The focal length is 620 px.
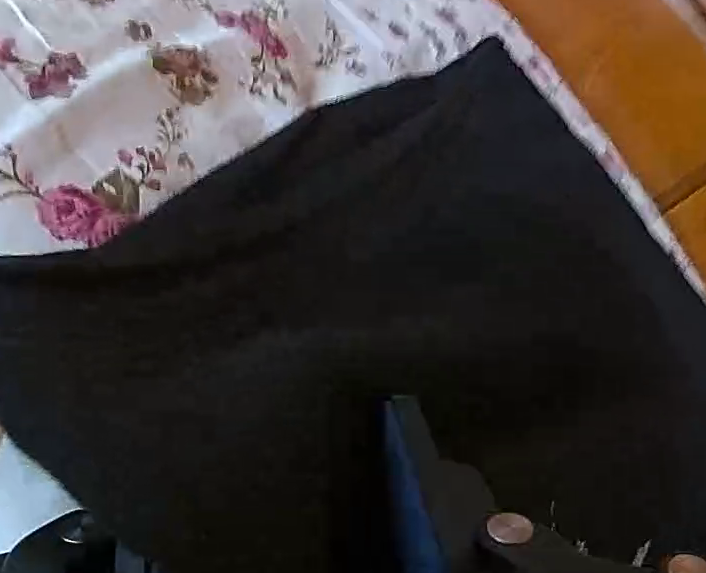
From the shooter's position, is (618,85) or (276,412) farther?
(618,85)

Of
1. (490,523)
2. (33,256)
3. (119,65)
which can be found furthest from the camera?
(119,65)

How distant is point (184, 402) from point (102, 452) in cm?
1.9

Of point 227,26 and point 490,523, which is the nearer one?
point 490,523

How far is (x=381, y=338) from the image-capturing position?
0.498ft

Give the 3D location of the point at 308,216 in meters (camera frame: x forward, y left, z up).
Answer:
(0.169, 0.012, 0.019)

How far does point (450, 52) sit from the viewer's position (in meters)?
0.346

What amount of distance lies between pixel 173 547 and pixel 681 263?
1.681 ft

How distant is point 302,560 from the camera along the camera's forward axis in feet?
0.338

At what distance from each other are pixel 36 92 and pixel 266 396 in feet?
0.293

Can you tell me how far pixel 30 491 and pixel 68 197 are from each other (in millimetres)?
62

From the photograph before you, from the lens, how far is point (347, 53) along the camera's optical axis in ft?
0.840

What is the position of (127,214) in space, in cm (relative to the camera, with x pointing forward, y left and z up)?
(13.0, 5.0, 1.6)

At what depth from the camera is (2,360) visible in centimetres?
9.5

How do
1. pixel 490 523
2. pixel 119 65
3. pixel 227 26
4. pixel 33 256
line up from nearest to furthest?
pixel 490 523 < pixel 33 256 < pixel 119 65 < pixel 227 26

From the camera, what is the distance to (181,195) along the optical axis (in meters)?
0.144

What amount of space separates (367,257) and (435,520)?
0.323ft

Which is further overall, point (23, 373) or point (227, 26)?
point (227, 26)

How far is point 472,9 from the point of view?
1.418 ft

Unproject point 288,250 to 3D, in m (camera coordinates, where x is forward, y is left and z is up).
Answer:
(0.156, 0.016, 0.009)

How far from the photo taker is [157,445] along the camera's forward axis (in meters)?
0.099

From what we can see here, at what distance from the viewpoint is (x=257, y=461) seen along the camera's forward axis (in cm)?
10.9

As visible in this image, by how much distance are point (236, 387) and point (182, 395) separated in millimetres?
12
